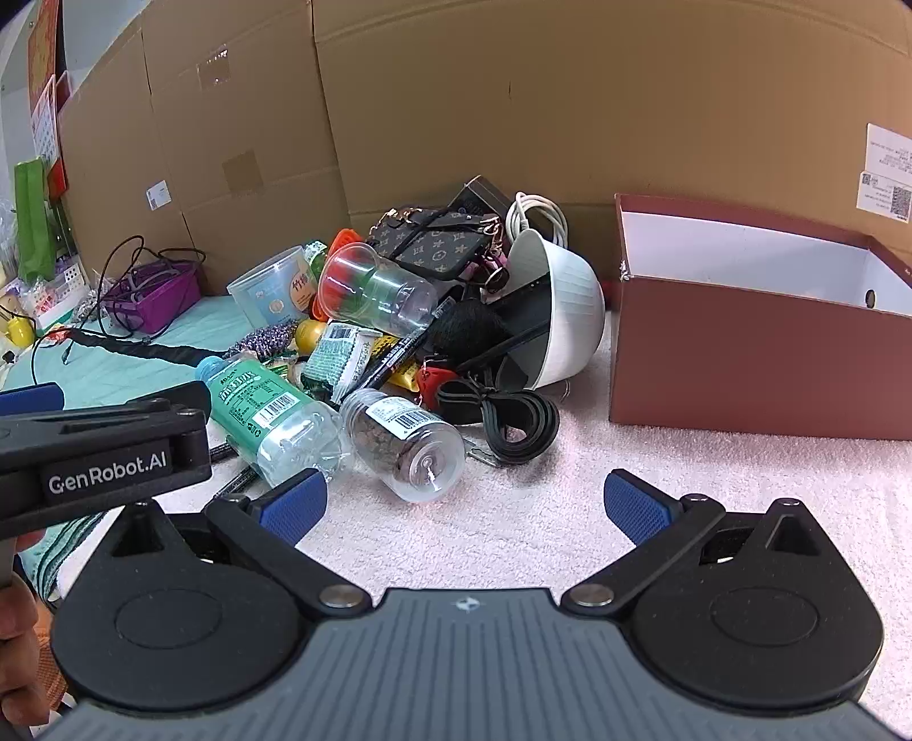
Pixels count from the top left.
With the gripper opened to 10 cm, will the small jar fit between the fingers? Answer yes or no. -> yes
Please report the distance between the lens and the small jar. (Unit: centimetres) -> 22.1
